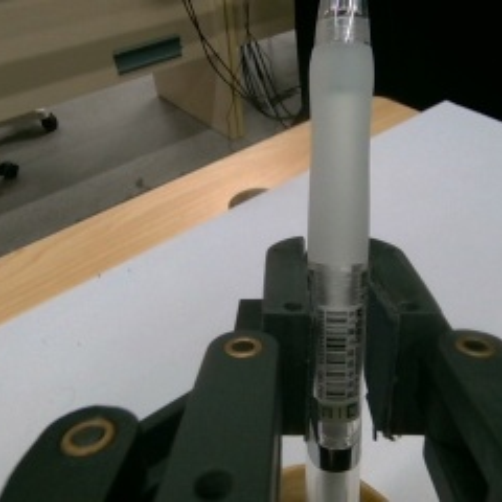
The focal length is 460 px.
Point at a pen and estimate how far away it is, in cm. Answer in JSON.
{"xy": [341, 65], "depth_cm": 8.2}
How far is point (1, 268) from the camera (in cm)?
35.2
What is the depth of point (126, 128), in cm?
179.9
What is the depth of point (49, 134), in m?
1.78
